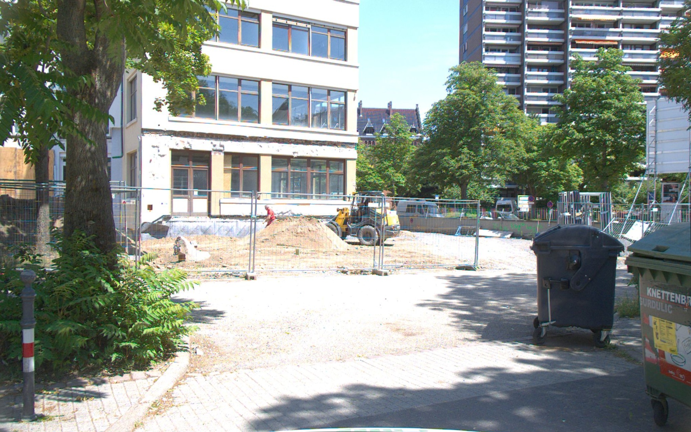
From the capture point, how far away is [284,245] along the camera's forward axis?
24.3 meters

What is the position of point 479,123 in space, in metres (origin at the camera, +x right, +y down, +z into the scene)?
(9.97, -6.59, 45.19)

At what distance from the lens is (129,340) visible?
217 inches

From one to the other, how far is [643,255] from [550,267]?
2856mm

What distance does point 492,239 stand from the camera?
110 ft

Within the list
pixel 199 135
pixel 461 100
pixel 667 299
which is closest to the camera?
pixel 667 299

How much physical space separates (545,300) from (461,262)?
13.0m

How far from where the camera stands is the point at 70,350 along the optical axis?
498cm

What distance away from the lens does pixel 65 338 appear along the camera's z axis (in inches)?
195

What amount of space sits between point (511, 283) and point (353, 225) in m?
14.4

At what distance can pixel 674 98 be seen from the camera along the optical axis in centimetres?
1100

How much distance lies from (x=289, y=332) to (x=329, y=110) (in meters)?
30.0

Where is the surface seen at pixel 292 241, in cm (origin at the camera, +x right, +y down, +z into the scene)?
(-248, 118, 2461)

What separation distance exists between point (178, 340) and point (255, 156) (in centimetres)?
2904

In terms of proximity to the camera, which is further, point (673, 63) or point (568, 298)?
point (673, 63)

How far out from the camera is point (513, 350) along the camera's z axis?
6893mm

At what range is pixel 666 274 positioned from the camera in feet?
13.5

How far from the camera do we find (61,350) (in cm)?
501

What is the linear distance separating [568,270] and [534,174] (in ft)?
182

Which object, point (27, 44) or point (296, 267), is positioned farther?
point (296, 267)

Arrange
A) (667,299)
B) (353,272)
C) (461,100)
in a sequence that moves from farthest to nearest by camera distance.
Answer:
1. (461,100)
2. (353,272)
3. (667,299)

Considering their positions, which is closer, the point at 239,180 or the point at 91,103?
the point at 91,103

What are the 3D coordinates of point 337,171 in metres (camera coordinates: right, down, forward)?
(-0.91, -2.48, 37.00)
